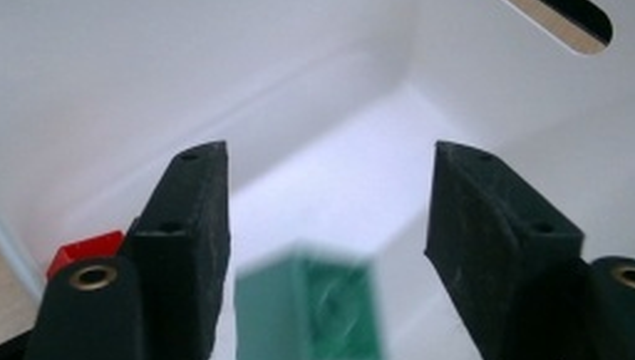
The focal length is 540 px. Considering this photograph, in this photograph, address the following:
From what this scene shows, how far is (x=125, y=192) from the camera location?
0.263 metres

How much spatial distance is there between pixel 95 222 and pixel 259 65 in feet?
0.401

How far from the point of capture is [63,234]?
24.4 centimetres

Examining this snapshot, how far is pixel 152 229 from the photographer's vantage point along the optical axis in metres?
0.074

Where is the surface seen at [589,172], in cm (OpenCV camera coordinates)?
(13.1, -0.4, 27.1)

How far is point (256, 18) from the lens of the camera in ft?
0.873

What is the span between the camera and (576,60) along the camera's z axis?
27.0 cm

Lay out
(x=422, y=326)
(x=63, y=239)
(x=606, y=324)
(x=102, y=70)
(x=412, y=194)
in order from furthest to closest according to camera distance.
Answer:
(x=412, y=194)
(x=422, y=326)
(x=63, y=239)
(x=102, y=70)
(x=606, y=324)

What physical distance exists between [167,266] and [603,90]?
0.257 metres

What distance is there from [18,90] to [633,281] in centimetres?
19.1

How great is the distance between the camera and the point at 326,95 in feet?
1.073

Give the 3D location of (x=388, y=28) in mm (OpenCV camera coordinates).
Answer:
(43, -94, 334)

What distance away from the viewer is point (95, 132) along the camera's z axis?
23.5cm

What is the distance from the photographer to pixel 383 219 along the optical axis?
0.294 metres

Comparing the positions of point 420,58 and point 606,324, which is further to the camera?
point 420,58

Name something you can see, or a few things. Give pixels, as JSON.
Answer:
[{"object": "red block", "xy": [83, 254]}, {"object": "teal block", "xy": [308, 314]}]

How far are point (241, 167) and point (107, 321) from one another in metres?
0.229
